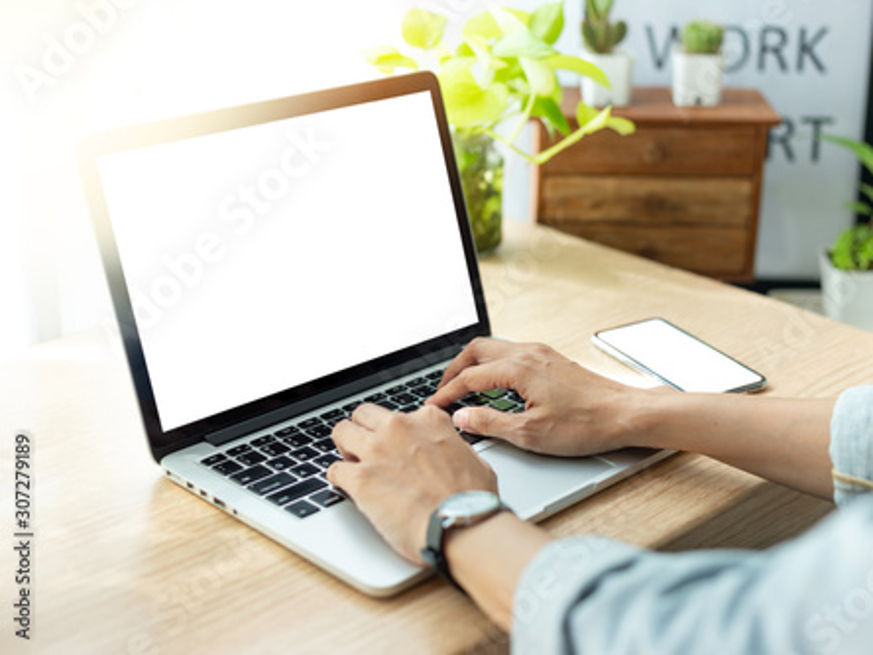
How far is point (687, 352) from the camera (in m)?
1.104
